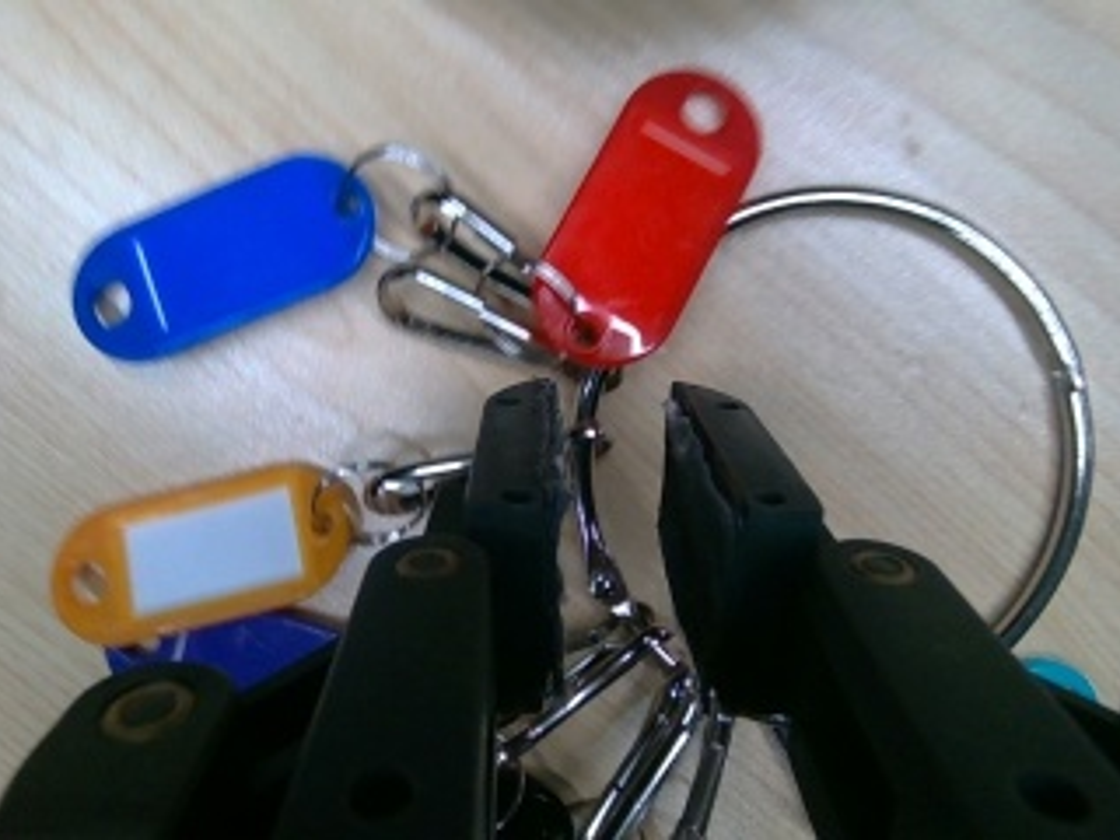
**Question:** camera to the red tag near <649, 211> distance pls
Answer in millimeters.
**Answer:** 112

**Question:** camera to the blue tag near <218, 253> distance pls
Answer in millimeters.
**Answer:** 113

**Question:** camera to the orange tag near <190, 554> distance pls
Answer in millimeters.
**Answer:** 120

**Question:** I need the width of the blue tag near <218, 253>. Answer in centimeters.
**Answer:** 2.0

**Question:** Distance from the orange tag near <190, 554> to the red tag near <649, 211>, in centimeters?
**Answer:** 8.9

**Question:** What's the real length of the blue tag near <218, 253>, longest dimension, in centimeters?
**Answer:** 4.7

